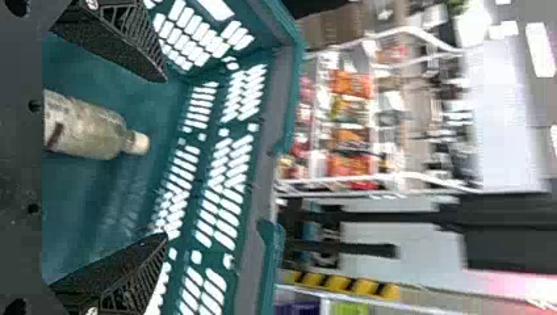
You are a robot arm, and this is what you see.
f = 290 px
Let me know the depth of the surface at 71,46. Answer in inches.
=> About 14.9 in
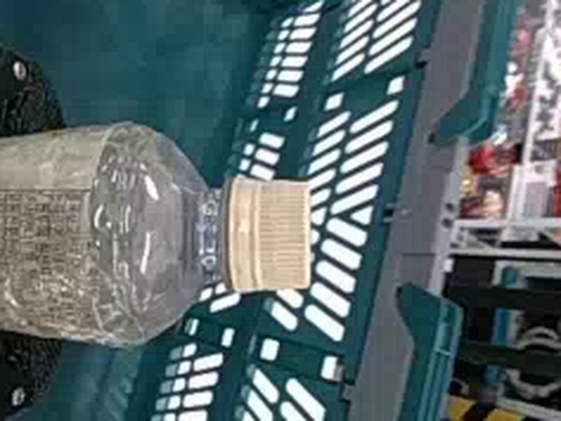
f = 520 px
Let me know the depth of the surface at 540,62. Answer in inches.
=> About 61.1 in
